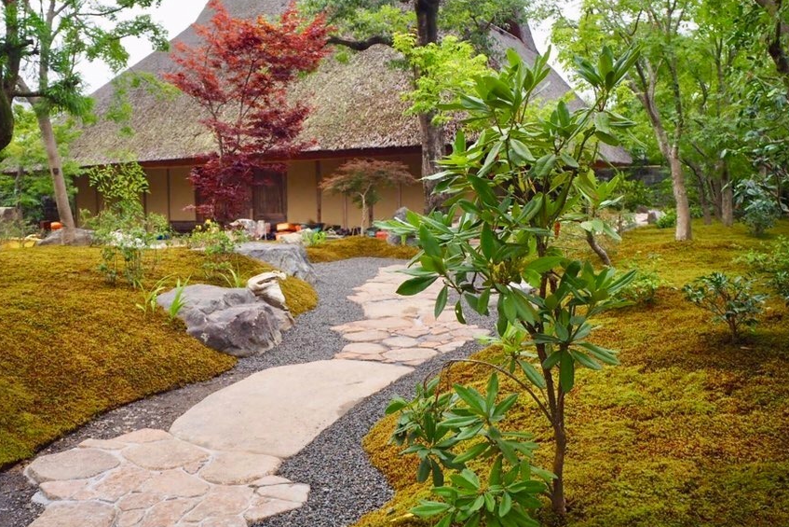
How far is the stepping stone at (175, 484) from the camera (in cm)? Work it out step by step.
Edges: (142, 486), (208, 486)
Physical span ≈ 30.5 cm
Apparent span = 208 - 142 = 66 px
Focal length ≈ 660 px
Distance = focal length * physical span / apparent span = 660 * 30.5 / 66 = 305.0 cm
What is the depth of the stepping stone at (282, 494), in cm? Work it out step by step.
Edges: (258, 487), (306, 500)
Physical span ≈ 22.0 cm
Apparent span = sqrt((306 - 258)^2 + (500 - 487)^2) = 50 px
Distance = focal length * physical span / apparent span = 660 * 22.0 / 50 = 290.4 cm
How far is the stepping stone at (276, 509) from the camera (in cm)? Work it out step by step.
Edges: (248, 522), (303, 502)
Physical span ≈ 24.8 cm
Apparent span = sqrt((303 - 248)^2 + (522 - 502)^2) = 59 px
Distance = focal length * physical span / apparent span = 660 * 24.8 / 59 = 277.4 cm
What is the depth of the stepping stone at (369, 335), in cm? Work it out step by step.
Edges: (342, 336), (390, 334)
Physical span ≈ 41.0 cm
Apparent span = sqrt((390 - 342)^2 + (336 - 334)^2) = 48 px
Distance = focal length * physical span / apparent span = 660 * 41.0 / 48 = 563.8 cm
